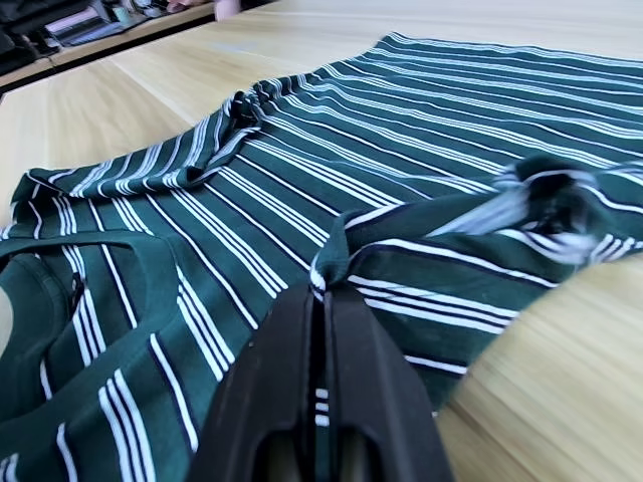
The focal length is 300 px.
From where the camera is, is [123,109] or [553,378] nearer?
[553,378]

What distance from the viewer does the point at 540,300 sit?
0.116 metres

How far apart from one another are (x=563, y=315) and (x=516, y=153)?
0.107 meters

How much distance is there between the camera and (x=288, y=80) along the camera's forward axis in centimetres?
31.4

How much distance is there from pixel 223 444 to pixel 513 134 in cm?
22.5

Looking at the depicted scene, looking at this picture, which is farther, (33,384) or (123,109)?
(123,109)

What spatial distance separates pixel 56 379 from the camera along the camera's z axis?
12.3 centimetres

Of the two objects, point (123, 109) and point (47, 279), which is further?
point (123, 109)

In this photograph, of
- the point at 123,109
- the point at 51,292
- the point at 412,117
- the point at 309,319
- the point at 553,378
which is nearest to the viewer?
the point at 309,319

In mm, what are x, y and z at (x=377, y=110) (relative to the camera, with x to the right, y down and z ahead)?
(46, -122, 251)

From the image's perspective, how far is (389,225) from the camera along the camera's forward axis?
0.128 meters

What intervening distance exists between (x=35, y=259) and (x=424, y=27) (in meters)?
0.462

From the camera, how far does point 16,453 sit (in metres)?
0.101

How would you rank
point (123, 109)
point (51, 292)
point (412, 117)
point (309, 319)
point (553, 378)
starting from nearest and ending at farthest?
point (309, 319) → point (553, 378) → point (51, 292) → point (412, 117) → point (123, 109)

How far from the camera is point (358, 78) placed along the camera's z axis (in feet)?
1.015

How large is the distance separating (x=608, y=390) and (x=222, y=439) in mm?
119

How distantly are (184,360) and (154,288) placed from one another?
4.8 centimetres

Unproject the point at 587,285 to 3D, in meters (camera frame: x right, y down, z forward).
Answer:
(0.102, 0.010, 0.117)

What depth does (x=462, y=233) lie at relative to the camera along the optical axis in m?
0.123

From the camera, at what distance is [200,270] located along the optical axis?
0.156m

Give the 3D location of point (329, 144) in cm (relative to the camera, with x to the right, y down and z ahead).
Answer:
(0.6, -8.6, 22.9)

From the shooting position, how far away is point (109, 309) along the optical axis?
143 millimetres

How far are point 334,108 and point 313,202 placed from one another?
5.25 inches
